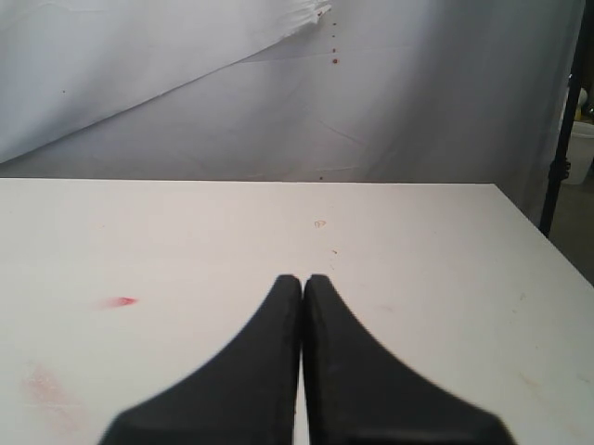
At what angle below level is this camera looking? 29°
